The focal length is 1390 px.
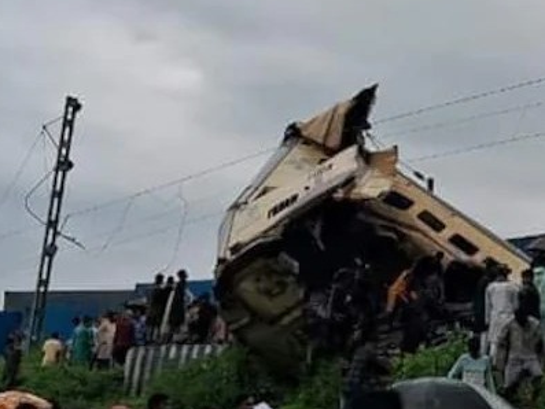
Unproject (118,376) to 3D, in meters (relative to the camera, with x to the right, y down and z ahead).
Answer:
(-2.89, 3.28, 27.14)

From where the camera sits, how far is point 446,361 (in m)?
17.7

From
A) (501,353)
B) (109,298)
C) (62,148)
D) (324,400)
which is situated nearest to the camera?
(501,353)

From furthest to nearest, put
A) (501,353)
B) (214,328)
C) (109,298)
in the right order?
1. (109,298)
2. (214,328)
3. (501,353)

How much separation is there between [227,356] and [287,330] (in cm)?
183

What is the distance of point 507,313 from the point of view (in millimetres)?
16019

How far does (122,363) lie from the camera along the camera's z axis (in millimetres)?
27764

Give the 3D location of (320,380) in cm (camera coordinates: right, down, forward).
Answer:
(69, 252, 1997)

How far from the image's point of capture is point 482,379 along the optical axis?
51.0 feet

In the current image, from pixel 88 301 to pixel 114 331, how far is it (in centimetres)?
3302

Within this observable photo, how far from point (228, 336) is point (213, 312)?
231 cm

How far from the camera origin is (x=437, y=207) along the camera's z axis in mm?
21712

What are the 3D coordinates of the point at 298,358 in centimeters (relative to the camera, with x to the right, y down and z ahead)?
(40, 233, 2114)

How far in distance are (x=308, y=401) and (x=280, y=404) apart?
776 millimetres

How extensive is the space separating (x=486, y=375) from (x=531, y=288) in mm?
1377

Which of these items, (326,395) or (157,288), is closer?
(326,395)

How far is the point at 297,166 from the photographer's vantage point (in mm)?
24008

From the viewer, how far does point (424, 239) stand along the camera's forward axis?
21306 mm

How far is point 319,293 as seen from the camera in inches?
840

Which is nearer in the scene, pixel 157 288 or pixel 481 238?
pixel 481 238

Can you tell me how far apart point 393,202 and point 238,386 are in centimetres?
372

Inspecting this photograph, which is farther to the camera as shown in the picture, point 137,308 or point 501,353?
point 137,308

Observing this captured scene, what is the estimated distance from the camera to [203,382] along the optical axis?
73.2ft
